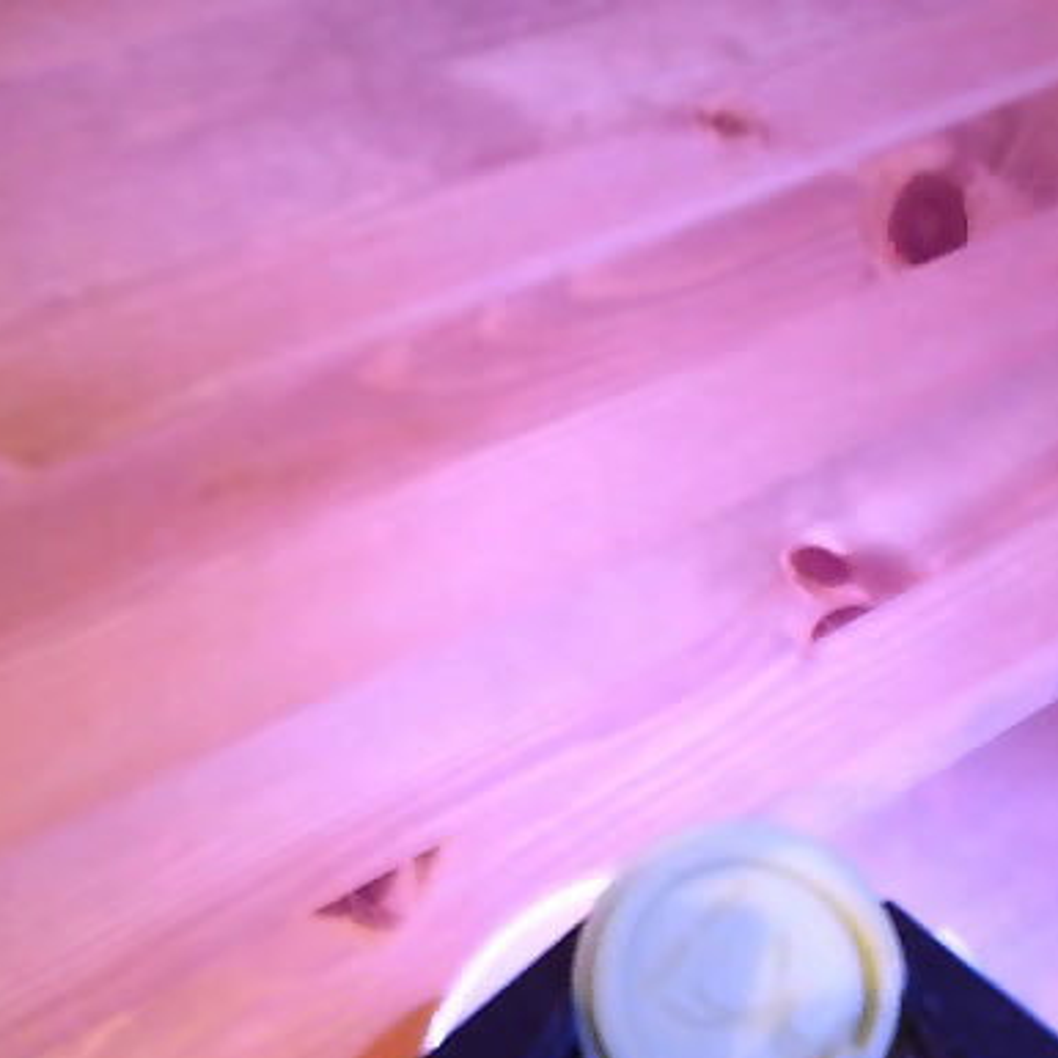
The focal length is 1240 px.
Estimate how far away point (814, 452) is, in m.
0.36
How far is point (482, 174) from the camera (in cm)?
38.7
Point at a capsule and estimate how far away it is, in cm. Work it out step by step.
Location: (740, 1001)
Opposite edges: (575, 1003), (899, 1003)
Size in pixels = 899 − 575 = 324 px
Physical size ≈ 2.7 cm
Depth = focal length × physical size ÷ size in pixels = 1240 × 2.7 ÷ 324 = 10.3 cm
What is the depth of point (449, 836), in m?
0.29
